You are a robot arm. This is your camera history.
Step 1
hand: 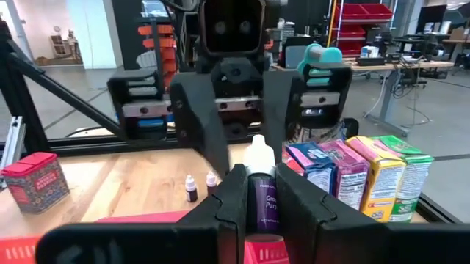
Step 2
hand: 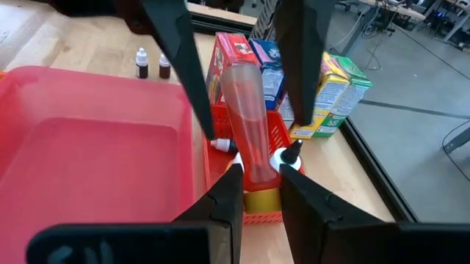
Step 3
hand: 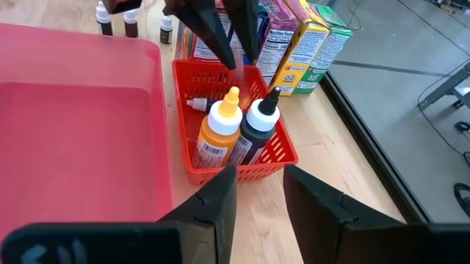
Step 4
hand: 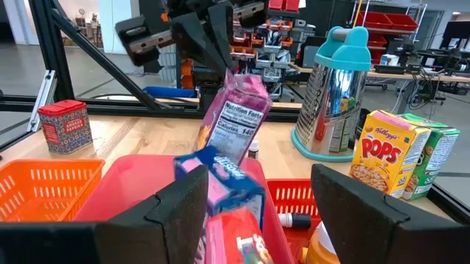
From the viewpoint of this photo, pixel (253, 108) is 18.2 cm away.
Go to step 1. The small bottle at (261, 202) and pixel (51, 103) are 454.7 cm apart.
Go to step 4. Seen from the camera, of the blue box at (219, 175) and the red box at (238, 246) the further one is the blue box.
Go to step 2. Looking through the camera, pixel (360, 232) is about 4.5 cm away.
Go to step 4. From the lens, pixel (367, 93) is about 387.3 cm away.
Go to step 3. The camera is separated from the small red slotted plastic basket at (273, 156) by 26.9 cm.
